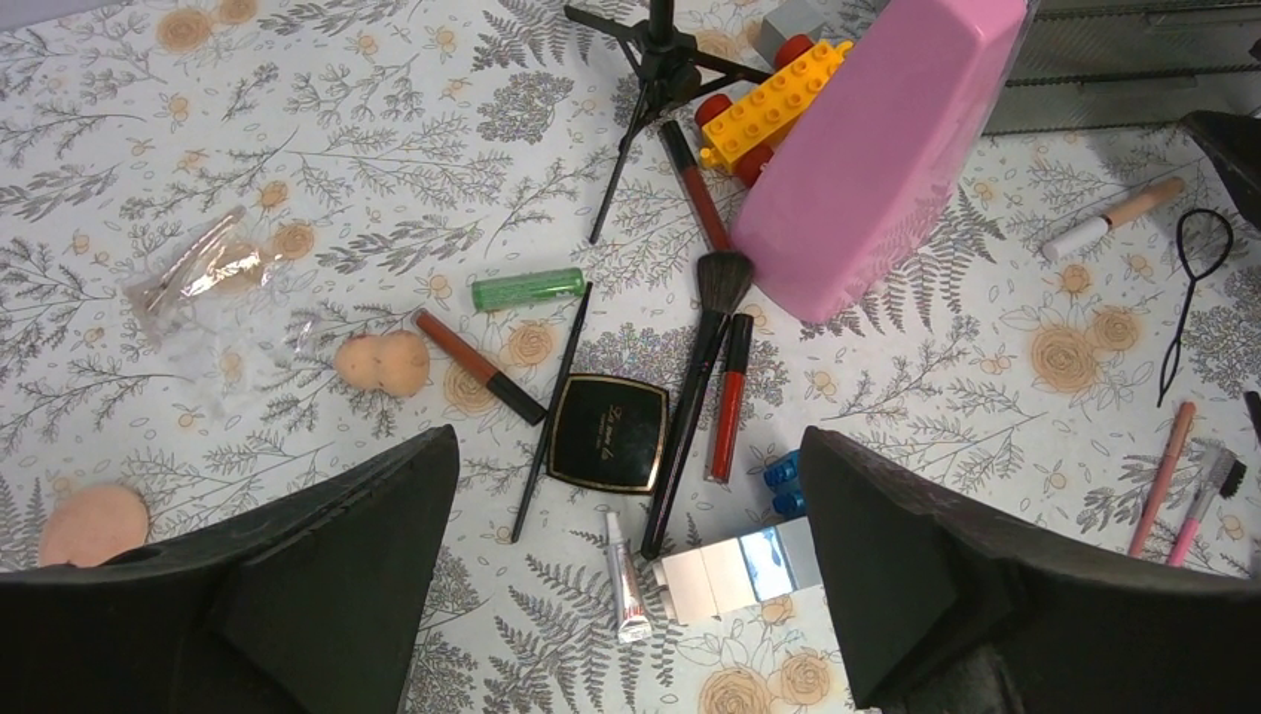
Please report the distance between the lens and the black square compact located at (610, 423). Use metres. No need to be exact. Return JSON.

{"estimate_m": 0.37}

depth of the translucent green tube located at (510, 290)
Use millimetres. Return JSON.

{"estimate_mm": 393}

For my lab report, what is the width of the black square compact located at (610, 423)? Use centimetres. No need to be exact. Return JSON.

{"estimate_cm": 6}

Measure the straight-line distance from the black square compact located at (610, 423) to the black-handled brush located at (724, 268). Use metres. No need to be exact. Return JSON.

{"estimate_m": 0.12}

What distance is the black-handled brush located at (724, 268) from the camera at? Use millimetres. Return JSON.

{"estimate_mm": 395}

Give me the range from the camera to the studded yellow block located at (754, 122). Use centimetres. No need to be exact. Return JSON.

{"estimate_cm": 41}

